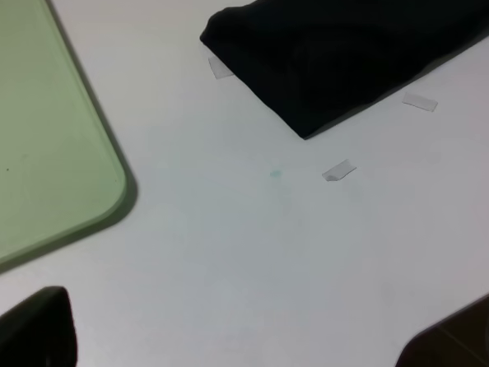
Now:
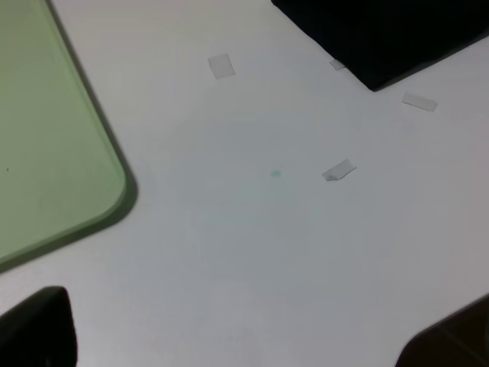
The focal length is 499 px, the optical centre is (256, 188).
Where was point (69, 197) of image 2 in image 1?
[69, 197]
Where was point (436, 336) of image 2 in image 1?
[437, 336]
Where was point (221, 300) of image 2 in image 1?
[220, 300]
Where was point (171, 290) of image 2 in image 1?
[171, 290]
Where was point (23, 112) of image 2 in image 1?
[23, 112]
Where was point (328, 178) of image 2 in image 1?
[327, 179]
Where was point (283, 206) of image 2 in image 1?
[283, 206]
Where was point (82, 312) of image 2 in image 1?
[82, 312]
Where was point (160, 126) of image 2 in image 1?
[160, 126]
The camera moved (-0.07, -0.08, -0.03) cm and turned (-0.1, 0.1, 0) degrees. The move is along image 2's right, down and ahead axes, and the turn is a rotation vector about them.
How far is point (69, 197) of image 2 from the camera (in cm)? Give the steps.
Same point in image 1: (69, 197)
Lens distortion: small
Corrected for the turn = (69, 197) rotated by (0.1, -0.1, 0) degrees = (68, 196)
Shift in x = 68 − 69 = -1 px, too small to triangulate
Depth ≈ 41.1 cm
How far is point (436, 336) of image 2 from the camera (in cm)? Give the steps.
Same point in image 1: (437, 336)
Lens distortion: small
Corrected for the turn = (437, 336) rotated by (0.1, -0.1, 0) degrees = (436, 335)
Shift in y = 335 − 336 = -1 px, too small to triangulate
Depth ≈ 34.9 cm
